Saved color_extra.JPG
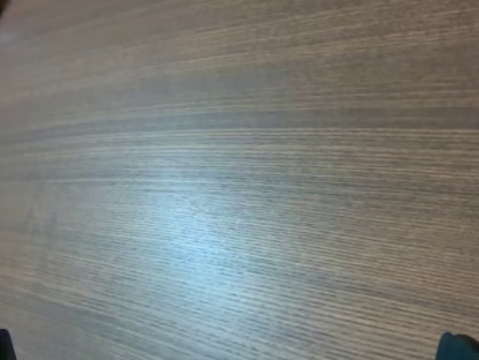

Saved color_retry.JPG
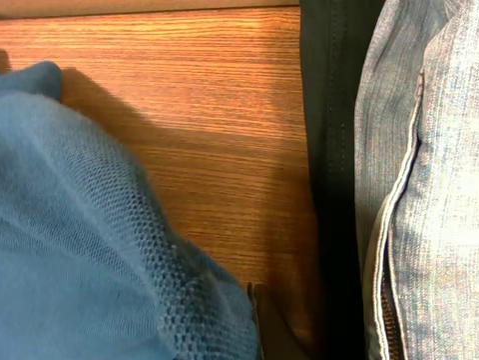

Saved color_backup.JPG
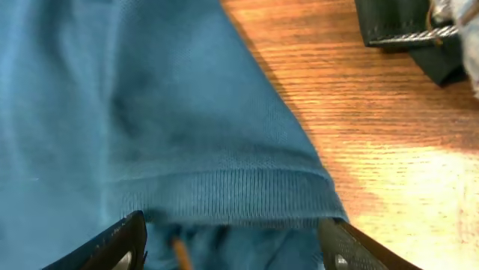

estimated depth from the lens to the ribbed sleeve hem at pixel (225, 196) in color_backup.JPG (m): 0.109
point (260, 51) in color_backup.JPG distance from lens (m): 0.122
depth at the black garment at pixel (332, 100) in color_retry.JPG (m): 0.176
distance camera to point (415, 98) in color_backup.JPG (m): 0.110
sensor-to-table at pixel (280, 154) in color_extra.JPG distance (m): 0.298
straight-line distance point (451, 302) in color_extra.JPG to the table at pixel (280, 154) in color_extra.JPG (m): 0.137
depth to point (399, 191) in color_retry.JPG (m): 0.123
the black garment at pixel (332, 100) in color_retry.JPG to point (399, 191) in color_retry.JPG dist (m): 0.072
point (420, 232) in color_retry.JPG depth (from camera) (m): 0.122
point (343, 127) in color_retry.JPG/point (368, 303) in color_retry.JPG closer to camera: point (368, 303) in color_retry.JPG
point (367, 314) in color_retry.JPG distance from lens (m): 0.129
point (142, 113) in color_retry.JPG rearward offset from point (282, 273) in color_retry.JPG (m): 0.031
